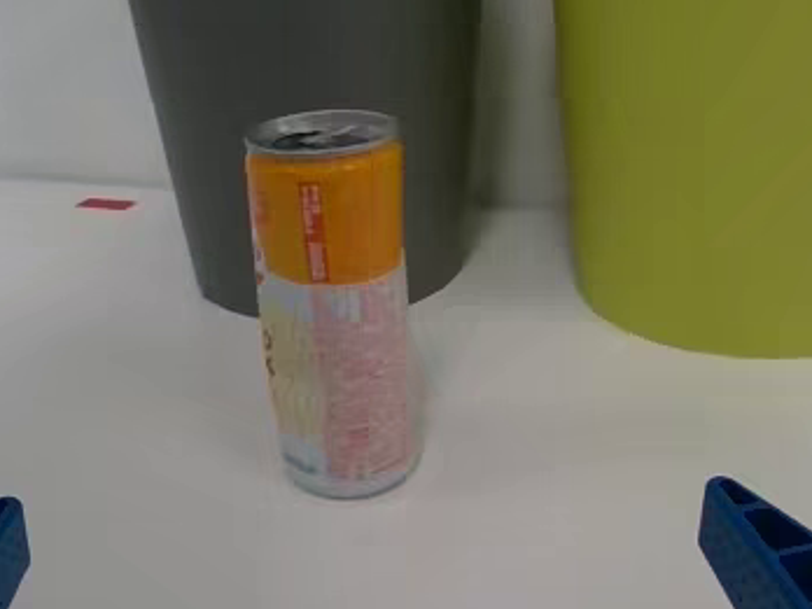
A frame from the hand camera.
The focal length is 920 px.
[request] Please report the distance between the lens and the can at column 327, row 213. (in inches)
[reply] Looking through the camera, the can at column 327, row 213 is about 11.4 in away.
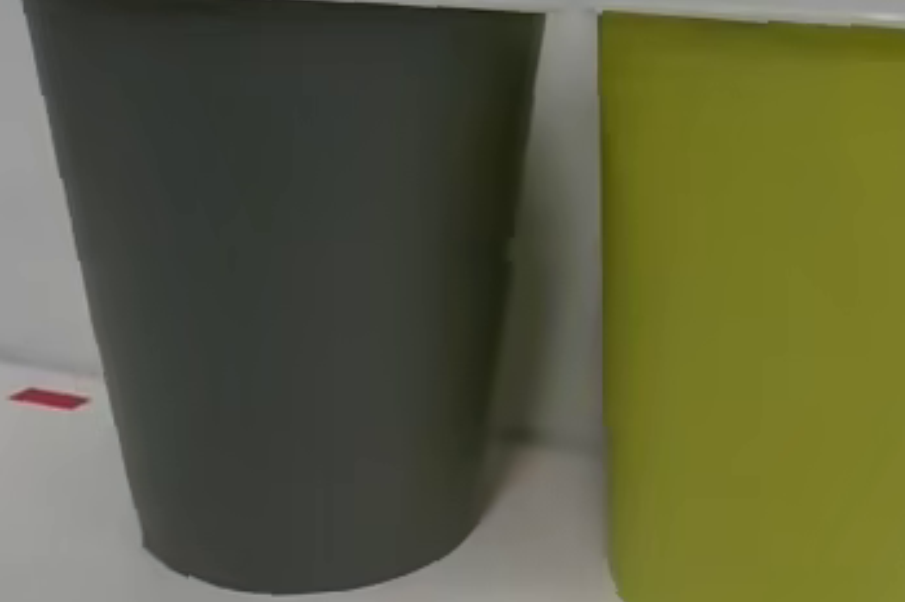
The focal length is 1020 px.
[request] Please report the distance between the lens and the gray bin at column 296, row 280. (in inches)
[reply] Looking through the camera, the gray bin at column 296, row 280 is about 14.1 in away.
